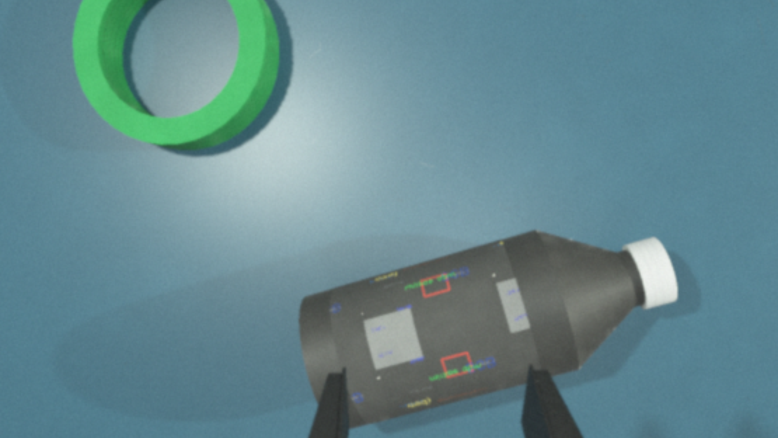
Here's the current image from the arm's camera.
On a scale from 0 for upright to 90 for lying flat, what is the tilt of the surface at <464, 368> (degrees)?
approx. 64°
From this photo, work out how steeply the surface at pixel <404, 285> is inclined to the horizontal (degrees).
approx. 52°
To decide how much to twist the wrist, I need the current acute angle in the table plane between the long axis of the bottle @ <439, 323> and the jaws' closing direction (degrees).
approx. 16°
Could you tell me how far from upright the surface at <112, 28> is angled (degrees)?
approx. 0°
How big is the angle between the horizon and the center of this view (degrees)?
approx. 83°
